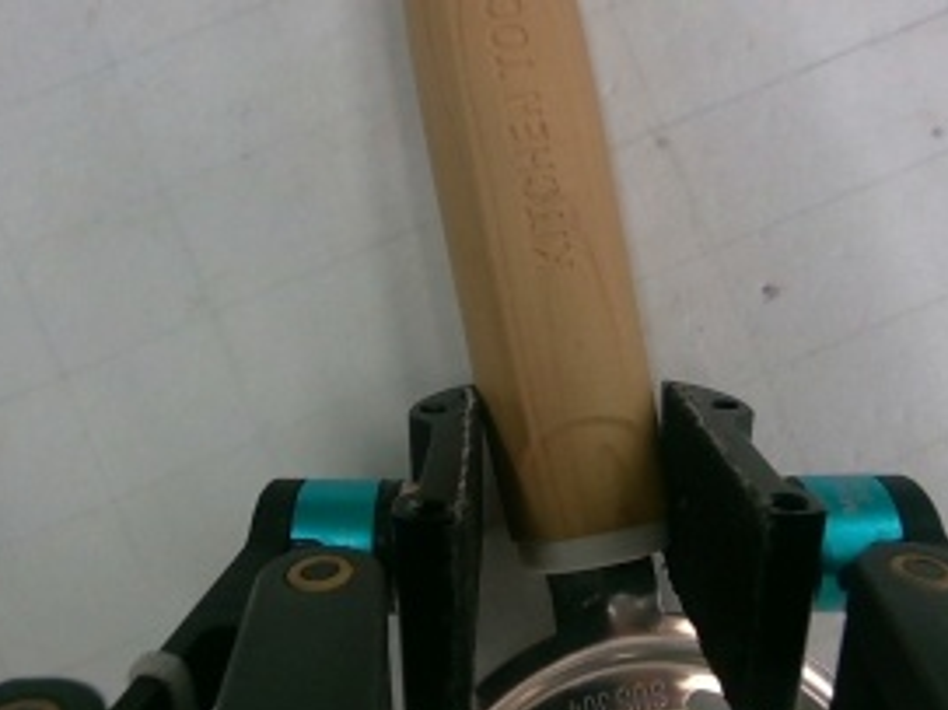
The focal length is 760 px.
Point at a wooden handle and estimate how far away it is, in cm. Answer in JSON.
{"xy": [512, 113], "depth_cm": 8.4}
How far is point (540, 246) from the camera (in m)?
0.08
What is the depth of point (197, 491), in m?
0.11
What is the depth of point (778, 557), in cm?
6.6
